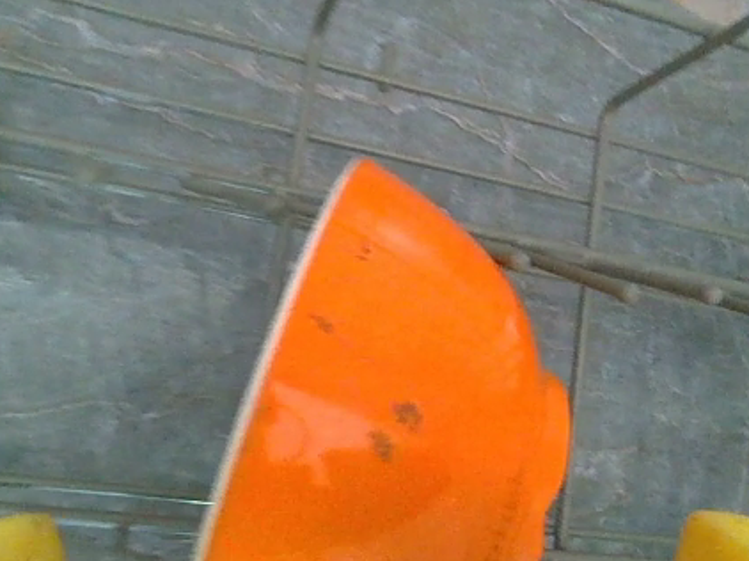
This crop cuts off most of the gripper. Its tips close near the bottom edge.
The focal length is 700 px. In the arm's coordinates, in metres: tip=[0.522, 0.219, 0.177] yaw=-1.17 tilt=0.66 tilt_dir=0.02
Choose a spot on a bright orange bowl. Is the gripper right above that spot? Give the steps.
Bright orange bowl: pixel (393, 467)
Going straight down, the gripper lands at: (354, 534)
Error right in the picture ~ 0.006 m
Error up in the picture ~ 0.009 m
Picture right, in the arm's axes = (cos(yaw), sin(yaw)) = (cos(-1.17), sin(-1.17)) = (0.390, -0.921)
Picture up, in the arm's axes = (-sin(yaw), cos(yaw)) = (0.921, 0.390)
Move = error right * picture right + error up * picture up = 0.006 * (0.390, -0.921) + 0.009 * (0.921, 0.390) = (0.011, -0.002) m
Goal = tip + move = (0.522, 0.219) + (0.011, -0.002) = (0.533, 0.217) m
Distance to move = sqrt(0.011**2 + (-0.002)**2) = 0.011 m
Lined up (within 0.02 m)? 0.011 < 0.02, so yes
